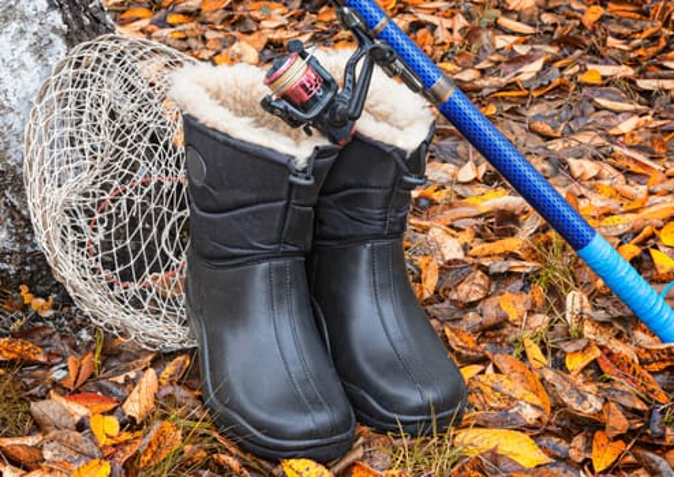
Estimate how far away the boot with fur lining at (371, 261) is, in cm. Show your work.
Edges: (363, 131), (397, 431)
Physical size ≈ 24.2 cm
Size in the image = √((397 − 363)² + (431 − 131)²) = 302 px
Focal length ≈ 1930 px
Depth = focal length × physical size / size in the image = 1930 × 24.2 / 302 = 154.7 cm
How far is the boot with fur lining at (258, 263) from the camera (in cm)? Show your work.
Edges: (255, 143), (275, 460)
Physical size ≈ 24.8 cm
Size in the image = √((275 − 255)² + (460 − 143)²) = 318 px
Depth = focal length × physical size / size in the image = 1930 × 24.8 / 318 = 150.5 cm
